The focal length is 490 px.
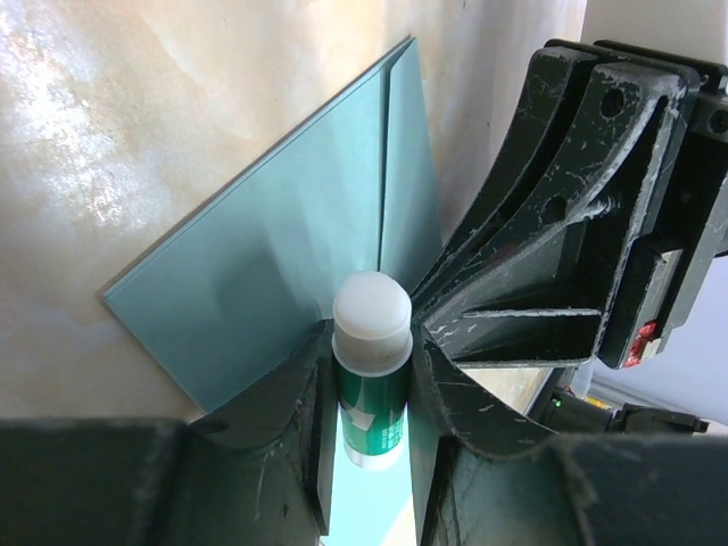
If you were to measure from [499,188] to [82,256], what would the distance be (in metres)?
0.128

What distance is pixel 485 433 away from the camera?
0.072 meters

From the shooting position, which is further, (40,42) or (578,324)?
(578,324)

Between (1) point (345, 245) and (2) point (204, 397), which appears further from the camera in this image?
(1) point (345, 245)

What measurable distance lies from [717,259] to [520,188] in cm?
62.6

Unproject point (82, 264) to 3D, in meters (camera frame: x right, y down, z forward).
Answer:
(-0.050, -0.002, 0.087)

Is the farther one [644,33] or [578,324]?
[578,324]

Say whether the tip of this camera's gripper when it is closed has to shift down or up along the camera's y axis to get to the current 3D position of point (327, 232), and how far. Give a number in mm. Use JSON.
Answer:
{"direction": "up", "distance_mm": 31}

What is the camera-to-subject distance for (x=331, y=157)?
13.2 centimetres

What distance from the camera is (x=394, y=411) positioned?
130 millimetres

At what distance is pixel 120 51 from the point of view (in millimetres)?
82

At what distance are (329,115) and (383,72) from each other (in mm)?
25

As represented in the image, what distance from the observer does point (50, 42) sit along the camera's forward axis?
0.241 ft

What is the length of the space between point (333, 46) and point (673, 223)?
0.384 feet

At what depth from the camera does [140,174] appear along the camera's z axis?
91 millimetres

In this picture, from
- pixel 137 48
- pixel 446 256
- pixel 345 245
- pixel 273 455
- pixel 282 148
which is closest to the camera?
pixel 273 455

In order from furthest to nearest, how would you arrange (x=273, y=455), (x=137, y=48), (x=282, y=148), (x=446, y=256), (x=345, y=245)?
(x=446, y=256) > (x=345, y=245) > (x=282, y=148) > (x=137, y=48) > (x=273, y=455)

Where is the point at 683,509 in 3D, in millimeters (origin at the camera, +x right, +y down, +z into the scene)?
(20, 15, 31)

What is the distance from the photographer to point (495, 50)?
0.191 m

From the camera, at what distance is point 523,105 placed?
6.49 inches

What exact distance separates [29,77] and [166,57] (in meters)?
0.023

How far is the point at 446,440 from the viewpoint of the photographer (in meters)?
0.068

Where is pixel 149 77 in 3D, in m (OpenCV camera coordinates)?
(-0.038, -0.035, 0.087)

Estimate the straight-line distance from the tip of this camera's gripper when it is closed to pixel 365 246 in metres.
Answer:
0.029

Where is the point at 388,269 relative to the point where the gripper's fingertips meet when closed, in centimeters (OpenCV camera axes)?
(0.7, -2.1, 2.4)

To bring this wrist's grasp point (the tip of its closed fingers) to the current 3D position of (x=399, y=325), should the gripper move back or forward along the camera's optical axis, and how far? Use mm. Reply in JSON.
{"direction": "back", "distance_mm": 41}

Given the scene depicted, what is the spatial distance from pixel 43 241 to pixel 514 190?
0.439 feet
